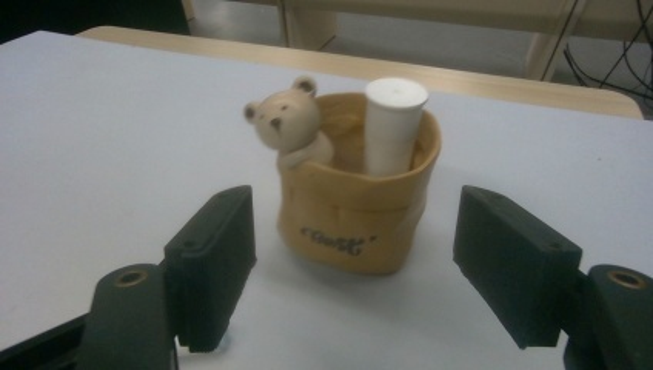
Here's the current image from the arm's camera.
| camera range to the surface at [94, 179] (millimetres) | 264 |
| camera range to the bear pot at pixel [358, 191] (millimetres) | 142 |
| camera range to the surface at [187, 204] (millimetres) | 240 |
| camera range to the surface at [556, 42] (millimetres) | 1324 |
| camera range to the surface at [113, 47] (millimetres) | 459 |
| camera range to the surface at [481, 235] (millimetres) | 87 |
